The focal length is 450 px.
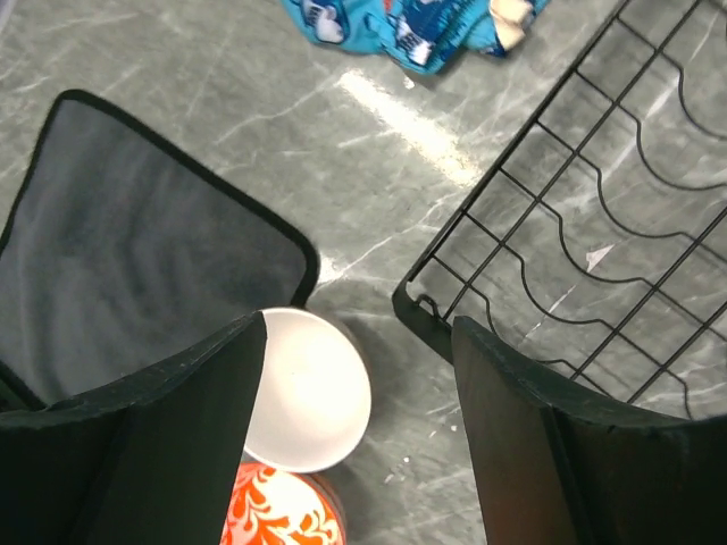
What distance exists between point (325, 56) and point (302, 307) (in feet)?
0.62

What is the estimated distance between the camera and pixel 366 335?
0.35 m

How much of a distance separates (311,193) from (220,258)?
0.09 m

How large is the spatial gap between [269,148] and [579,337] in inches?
10.54

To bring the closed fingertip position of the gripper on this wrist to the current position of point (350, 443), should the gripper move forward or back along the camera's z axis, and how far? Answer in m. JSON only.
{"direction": "forward", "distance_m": 0.148}

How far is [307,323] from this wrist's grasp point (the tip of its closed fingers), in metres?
0.17

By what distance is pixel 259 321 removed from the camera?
14.6cm

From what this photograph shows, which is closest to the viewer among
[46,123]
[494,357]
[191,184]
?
[494,357]

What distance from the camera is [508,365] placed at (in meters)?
0.10

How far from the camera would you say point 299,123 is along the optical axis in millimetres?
338

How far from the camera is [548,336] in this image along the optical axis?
0.32 metres

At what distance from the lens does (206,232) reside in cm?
36.3

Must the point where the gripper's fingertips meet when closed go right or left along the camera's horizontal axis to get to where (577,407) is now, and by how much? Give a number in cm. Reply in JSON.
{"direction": "right", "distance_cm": 4.0}

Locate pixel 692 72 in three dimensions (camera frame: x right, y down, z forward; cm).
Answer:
(19.9, -12.3, 27.5)

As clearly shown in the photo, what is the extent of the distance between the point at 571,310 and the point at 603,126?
0.408 feet

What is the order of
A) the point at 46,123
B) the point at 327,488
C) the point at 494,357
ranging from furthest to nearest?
the point at 46,123
the point at 327,488
the point at 494,357

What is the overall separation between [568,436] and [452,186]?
10.67 inches

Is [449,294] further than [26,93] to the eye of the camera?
No

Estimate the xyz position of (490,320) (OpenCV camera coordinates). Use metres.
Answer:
(0.085, 0.037, 0.323)

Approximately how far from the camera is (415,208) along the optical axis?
32.6cm

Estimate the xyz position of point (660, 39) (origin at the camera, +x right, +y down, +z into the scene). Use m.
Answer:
(0.181, -0.145, 0.277)

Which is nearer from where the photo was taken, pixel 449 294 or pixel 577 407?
pixel 577 407

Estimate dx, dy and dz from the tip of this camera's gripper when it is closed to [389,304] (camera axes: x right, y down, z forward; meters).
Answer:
(0.018, 0.008, 0.190)

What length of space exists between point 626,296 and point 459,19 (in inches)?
8.35

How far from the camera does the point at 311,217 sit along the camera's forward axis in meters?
0.34

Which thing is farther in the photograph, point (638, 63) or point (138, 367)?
point (138, 367)

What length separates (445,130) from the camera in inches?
12.35
